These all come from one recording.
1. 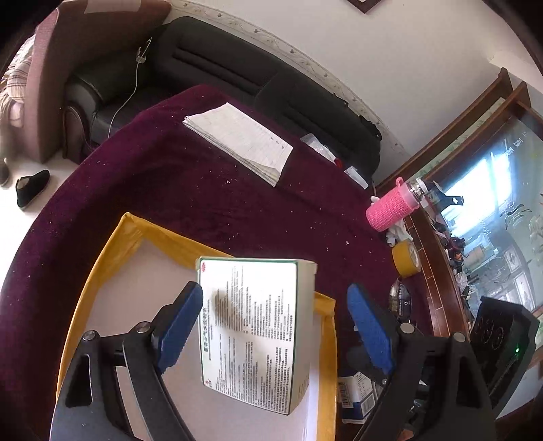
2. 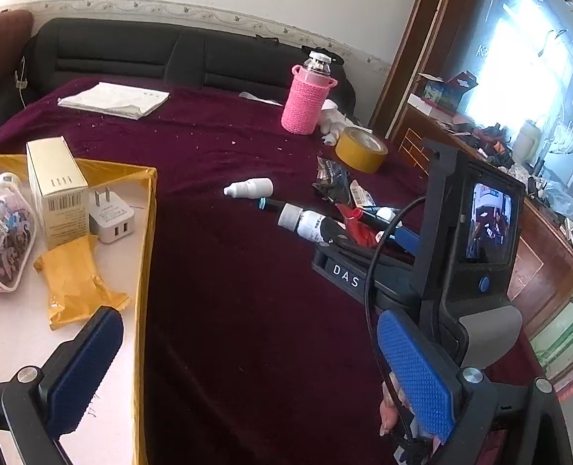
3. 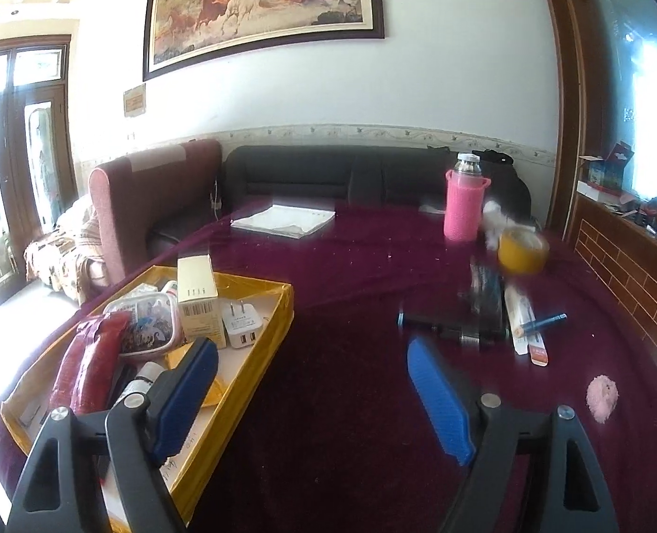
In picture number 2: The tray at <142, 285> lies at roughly 0.198 meters from the camera.
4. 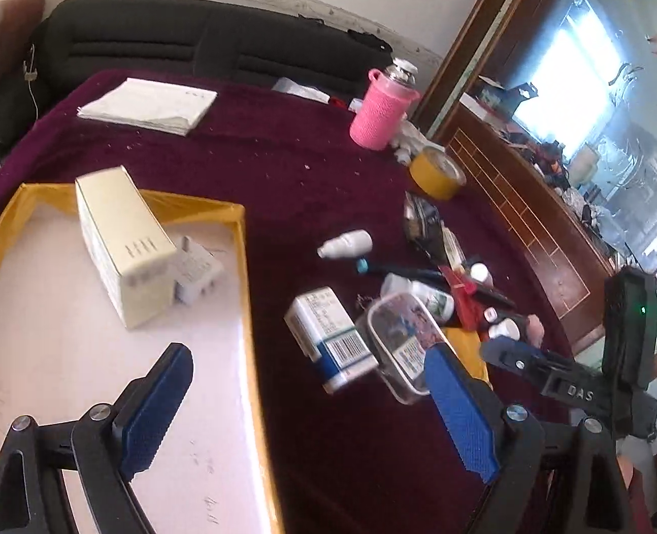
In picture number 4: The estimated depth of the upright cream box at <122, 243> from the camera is 0.155 meters.
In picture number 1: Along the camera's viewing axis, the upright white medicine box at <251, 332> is 0.105 meters out.
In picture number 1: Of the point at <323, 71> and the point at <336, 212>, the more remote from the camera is the point at <323, 71>.
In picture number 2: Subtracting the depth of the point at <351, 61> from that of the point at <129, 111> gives -1.239 meters.
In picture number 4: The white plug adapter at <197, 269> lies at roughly 0.222 meters from the camera.
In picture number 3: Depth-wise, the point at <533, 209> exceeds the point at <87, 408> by 1.357 meters.
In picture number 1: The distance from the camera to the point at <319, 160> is 0.512 meters.
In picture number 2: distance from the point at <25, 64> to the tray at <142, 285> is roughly 1.633 meters
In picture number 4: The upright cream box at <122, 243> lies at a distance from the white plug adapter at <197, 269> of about 0.073 meters.
